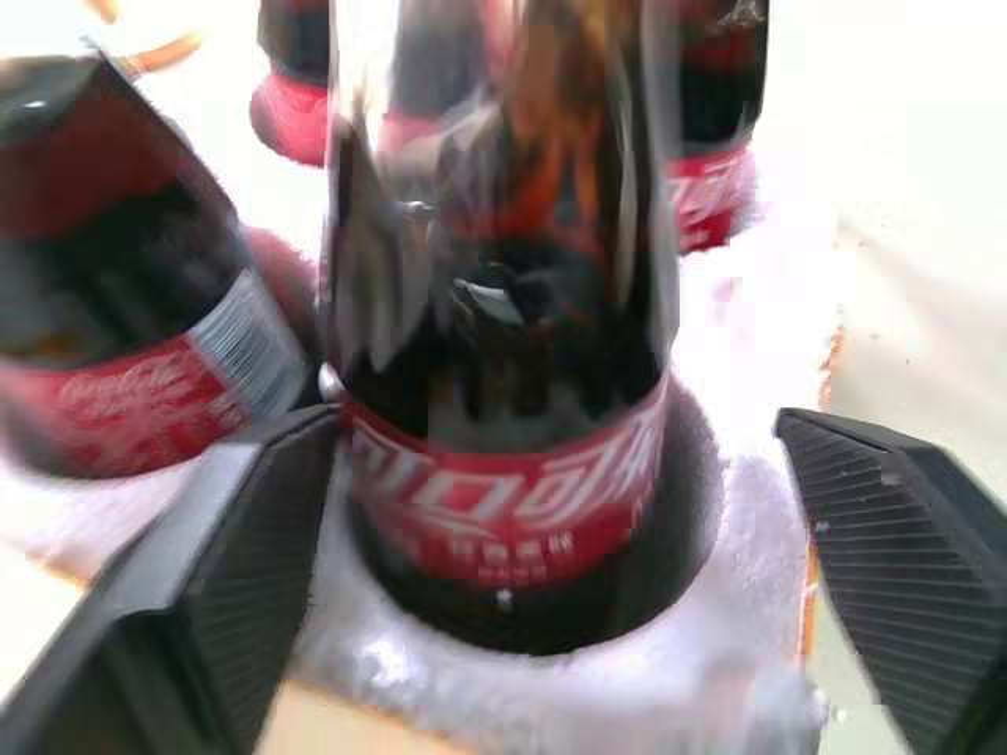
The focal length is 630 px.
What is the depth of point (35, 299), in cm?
8.0
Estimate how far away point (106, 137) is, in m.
0.079
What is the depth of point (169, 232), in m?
0.087
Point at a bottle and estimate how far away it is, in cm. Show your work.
Position in the image: (148, 342)
Opposite edges: (158, 115), (158, 467)
Size in pixels = 467 − 115 = 352 px
Actual size ≈ 5.3 cm
Depth = focal length × actual size / size in pixels = 630 × 5.3 / 352 = 9.5 cm
